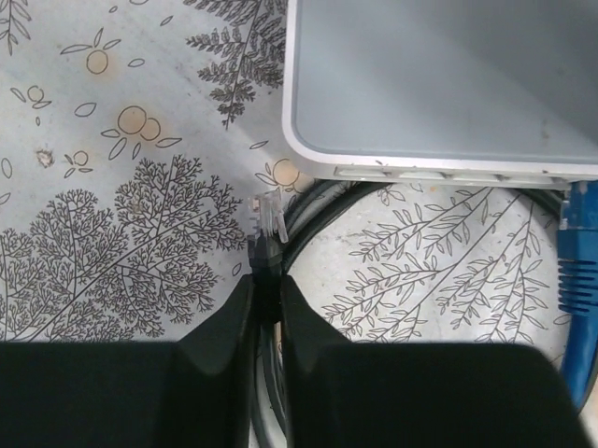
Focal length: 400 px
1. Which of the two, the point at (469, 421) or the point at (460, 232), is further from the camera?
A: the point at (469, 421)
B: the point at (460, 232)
B
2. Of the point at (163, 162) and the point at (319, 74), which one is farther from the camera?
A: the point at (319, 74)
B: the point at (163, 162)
B
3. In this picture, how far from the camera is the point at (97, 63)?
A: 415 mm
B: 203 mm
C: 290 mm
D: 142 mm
D
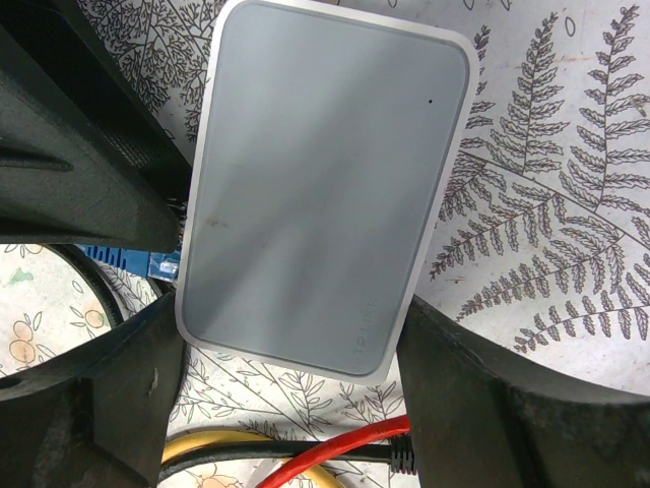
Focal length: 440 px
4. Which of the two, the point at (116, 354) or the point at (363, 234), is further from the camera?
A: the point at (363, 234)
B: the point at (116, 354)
A
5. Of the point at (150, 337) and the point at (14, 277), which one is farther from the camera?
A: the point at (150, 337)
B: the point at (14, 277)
B
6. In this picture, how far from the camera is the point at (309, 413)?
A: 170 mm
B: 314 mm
A
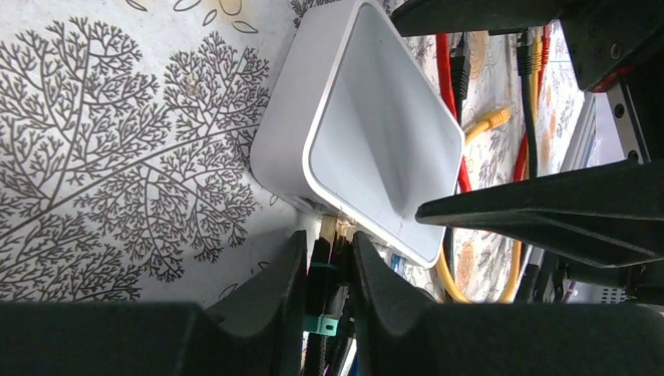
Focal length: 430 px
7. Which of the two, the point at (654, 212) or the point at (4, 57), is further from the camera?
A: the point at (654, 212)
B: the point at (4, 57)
A
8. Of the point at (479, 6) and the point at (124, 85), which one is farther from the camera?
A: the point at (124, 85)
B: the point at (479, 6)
B
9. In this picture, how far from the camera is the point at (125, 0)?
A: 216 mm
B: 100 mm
B
